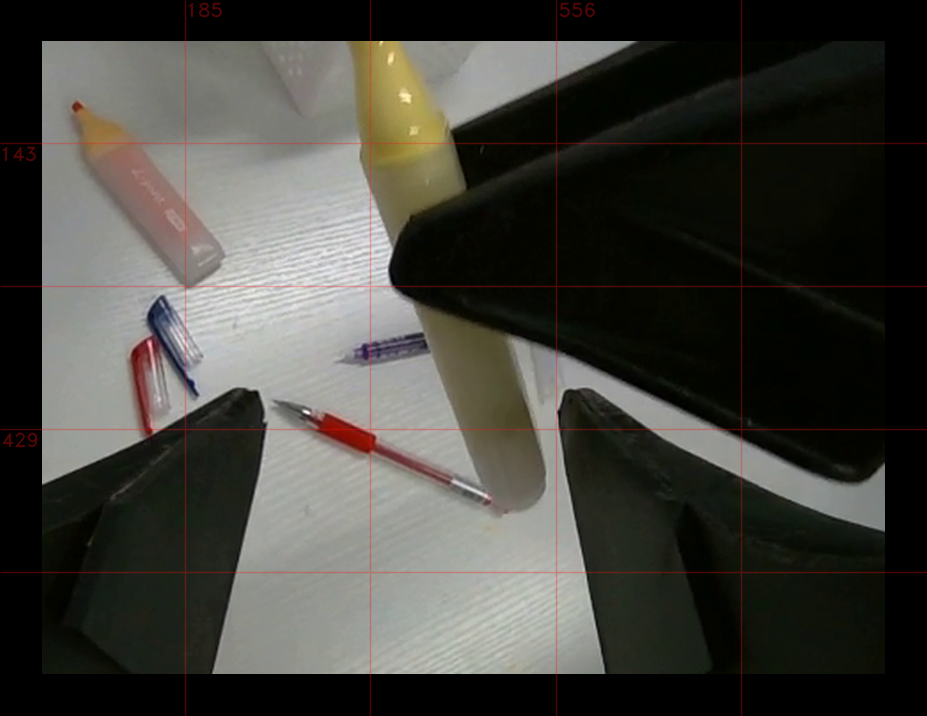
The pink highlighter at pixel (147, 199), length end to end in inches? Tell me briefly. close to 4.1 in
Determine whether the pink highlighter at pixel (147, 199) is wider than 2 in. No
